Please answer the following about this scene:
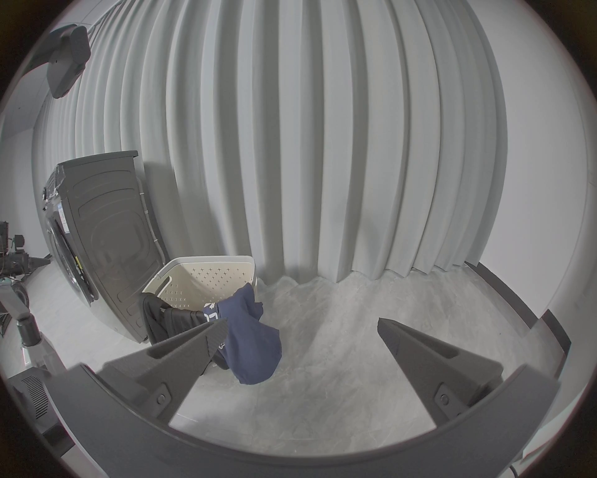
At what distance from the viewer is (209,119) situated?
0.56m

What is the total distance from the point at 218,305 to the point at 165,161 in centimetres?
83.9

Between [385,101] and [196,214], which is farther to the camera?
[196,214]

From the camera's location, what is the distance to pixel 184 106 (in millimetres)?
534

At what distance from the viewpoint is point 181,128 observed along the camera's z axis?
570 millimetres

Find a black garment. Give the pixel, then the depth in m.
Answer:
[164,319], 0.357 m

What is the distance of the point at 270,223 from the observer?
789 millimetres

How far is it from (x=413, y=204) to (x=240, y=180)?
2.988 feet

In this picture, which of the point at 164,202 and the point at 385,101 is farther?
the point at 164,202

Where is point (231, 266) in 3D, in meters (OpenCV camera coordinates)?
(-0.264, 0.109, 0.606)

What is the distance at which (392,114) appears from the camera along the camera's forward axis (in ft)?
1.82

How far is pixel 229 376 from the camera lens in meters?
0.47

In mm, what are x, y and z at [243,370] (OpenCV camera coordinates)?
(-162, 388, 383)

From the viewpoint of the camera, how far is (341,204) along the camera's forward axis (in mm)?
739

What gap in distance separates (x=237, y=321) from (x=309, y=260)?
1.903 feet

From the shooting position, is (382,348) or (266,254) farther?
(266,254)

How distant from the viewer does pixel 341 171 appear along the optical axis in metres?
0.68

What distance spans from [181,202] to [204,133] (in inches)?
14.22

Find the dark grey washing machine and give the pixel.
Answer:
[98, 230]

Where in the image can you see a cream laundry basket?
(208, 280)
